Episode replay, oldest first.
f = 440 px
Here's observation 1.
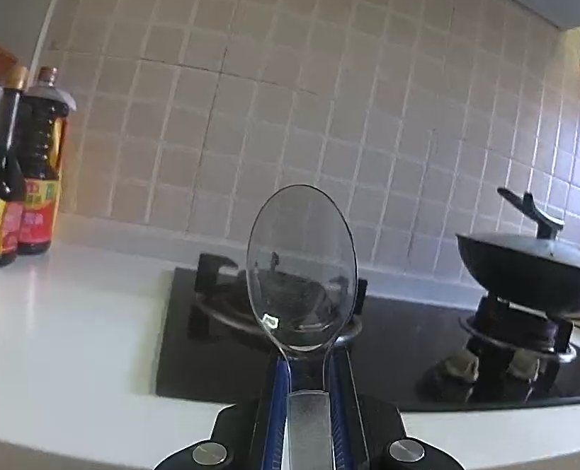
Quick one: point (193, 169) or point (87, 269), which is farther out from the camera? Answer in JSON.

{"estimate": "point (193, 169)"}

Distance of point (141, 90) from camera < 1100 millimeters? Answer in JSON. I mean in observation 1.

{"estimate": true}

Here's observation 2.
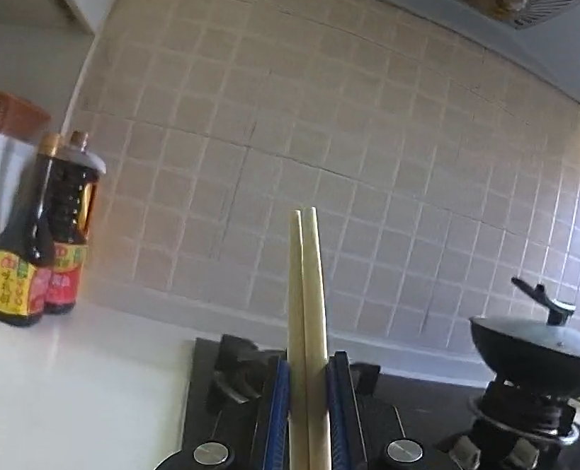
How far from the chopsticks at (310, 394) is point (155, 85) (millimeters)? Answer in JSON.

{"estimate_mm": 783}

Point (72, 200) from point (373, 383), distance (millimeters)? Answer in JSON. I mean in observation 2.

{"estimate_mm": 533}

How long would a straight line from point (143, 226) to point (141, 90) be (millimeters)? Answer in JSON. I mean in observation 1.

{"estimate_mm": 250}

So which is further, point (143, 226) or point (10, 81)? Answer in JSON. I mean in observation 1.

{"estimate": "point (143, 226)"}

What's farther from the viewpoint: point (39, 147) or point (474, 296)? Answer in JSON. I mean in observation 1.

{"estimate": "point (474, 296)"}

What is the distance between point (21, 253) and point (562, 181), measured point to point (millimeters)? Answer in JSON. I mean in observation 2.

{"estimate_mm": 1144}

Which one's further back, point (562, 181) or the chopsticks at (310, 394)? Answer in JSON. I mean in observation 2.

{"estimate": "point (562, 181)"}

